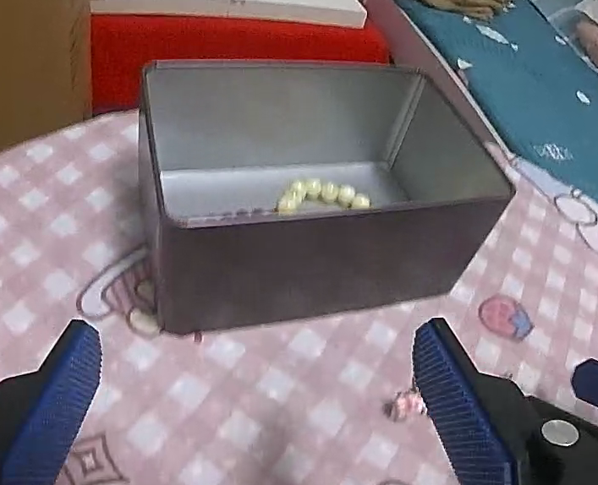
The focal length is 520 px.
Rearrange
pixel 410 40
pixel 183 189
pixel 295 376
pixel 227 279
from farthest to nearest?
1. pixel 410 40
2. pixel 183 189
3. pixel 295 376
4. pixel 227 279

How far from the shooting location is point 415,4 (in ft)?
4.154

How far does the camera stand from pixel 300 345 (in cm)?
21.9

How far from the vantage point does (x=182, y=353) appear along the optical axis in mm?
204

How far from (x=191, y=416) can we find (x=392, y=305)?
4.19 inches

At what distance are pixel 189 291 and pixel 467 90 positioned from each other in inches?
40.00

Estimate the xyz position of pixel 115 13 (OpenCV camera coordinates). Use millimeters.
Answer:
(-417, -521, 1062)

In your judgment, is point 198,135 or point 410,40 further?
point 410,40

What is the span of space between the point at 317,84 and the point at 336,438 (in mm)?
161

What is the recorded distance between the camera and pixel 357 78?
0.250 meters

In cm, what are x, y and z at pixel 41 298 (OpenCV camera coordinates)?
(-10.9, 2.6, 20.3)

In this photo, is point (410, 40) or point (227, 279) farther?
point (410, 40)

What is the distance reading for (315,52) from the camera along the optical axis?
1.237 meters

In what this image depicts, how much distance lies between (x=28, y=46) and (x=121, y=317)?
675 millimetres

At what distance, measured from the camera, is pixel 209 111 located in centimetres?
23.9

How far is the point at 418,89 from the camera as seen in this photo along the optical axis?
26.2 centimetres

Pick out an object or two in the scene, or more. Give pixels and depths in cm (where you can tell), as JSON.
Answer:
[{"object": "pale bead bracelet", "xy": [321, 194]}, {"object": "bed", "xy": [596, 134], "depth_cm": 103.1}, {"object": "grey metal tin", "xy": [309, 251], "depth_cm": 18.7}]

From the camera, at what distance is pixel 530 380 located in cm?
22.9
